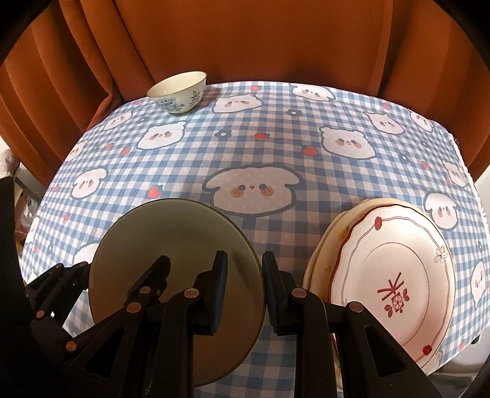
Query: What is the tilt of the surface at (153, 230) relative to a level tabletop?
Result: 56°.
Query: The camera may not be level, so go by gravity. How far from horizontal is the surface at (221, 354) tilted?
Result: 44°.
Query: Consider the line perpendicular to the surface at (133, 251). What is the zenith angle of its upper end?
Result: 59°.
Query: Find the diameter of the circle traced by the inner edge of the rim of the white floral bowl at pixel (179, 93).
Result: 0.115m.
